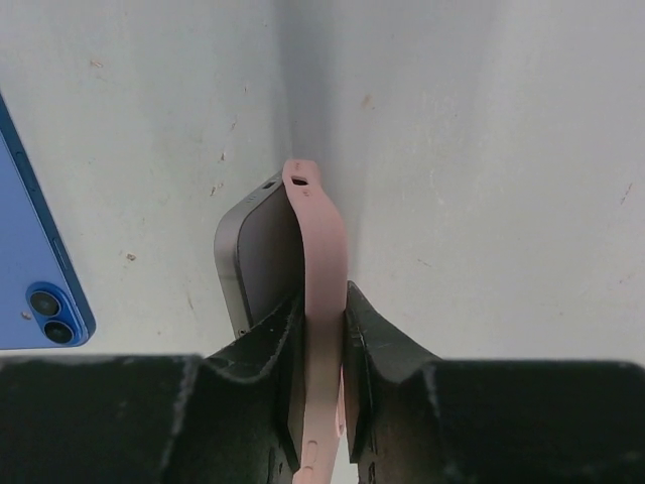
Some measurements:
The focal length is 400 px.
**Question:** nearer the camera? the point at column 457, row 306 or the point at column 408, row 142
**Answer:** point at column 408, row 142

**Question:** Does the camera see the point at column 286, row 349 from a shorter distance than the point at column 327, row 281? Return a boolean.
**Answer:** true

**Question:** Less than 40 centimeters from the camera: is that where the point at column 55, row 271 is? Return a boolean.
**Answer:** true

